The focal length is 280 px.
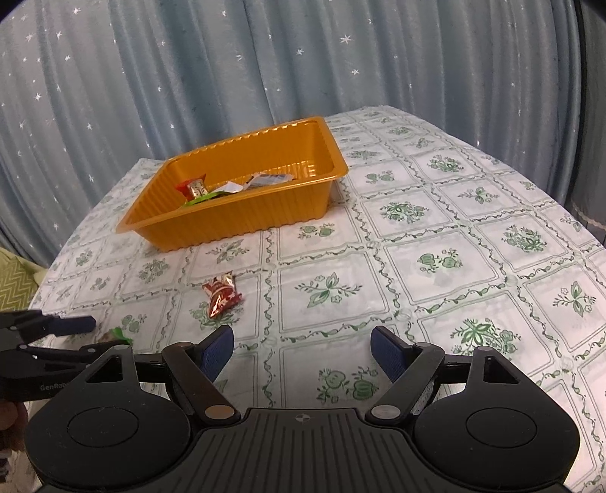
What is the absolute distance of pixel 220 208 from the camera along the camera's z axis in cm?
28.4

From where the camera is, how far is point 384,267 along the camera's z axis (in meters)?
0.240

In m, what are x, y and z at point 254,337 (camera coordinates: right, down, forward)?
(-0.038, 0.059, 0.214)

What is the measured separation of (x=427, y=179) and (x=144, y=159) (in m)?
0.788

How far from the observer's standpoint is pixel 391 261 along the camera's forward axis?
0.244 metres

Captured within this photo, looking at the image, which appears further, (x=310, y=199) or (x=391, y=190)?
(x=391, y=190)

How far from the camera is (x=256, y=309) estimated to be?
236 mm

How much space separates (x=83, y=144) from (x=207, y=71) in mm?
488

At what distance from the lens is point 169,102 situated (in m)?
0.677

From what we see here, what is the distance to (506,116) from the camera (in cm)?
78.7

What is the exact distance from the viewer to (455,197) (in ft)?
0.965

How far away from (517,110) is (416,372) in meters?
1.252

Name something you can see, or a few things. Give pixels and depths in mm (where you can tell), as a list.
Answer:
- yellow-green zigzag cloth (14,280)
- red snack (222,298): 236 mm

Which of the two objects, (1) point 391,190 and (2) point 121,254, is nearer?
(1) point 391,190

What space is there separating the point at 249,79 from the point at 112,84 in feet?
1.432

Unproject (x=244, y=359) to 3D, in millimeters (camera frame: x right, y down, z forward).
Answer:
(-43, 72, 200)

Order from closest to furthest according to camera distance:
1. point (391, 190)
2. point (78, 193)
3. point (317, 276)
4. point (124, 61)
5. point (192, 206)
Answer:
point (317, 276) < point (192, 206) < point (391, 190) < point (124, 61) < point (78, 193)

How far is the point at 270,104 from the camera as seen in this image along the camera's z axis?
70.3 cm
